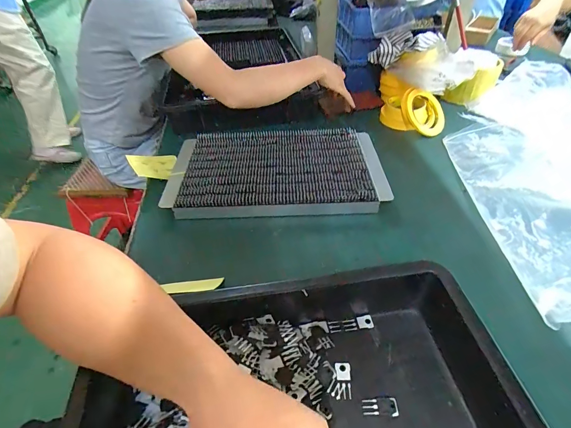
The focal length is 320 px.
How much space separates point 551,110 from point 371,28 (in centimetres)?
46.2

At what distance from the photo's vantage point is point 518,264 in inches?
17.08

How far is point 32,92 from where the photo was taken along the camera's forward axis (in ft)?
5.919

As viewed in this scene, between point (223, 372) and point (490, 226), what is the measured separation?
17.62 inches

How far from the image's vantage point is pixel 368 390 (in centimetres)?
32.7

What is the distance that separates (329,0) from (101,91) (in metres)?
0.665

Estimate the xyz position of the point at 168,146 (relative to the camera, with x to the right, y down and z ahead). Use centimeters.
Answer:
(-34.3, -19.7, 94.1)

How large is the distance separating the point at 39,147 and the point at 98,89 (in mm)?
1376

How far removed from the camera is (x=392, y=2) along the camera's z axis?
2.576 ft

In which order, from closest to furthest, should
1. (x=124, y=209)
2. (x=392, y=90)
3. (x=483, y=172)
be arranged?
(x=483, y=172), (x=392, y=90), (x=124, y=209)

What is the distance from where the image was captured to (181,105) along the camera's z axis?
2.556 ft

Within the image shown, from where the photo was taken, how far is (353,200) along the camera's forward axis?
0.518m

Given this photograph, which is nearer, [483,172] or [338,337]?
[338,337]

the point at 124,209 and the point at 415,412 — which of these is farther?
the point at 124,209

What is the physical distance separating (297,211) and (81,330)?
341 millimetres

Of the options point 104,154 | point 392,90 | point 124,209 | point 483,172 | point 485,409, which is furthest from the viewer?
point 124,209

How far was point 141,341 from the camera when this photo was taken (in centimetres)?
24.9

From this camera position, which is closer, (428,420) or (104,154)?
(428,420)

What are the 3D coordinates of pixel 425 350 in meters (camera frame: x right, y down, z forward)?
(0.152, 0.149, 0.350)

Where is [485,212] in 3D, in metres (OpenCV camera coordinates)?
(0.319, -0.002, 0.514)

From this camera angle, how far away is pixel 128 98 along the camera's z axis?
81.3cm

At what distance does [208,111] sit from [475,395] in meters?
0.726

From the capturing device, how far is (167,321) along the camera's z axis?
25.7cm
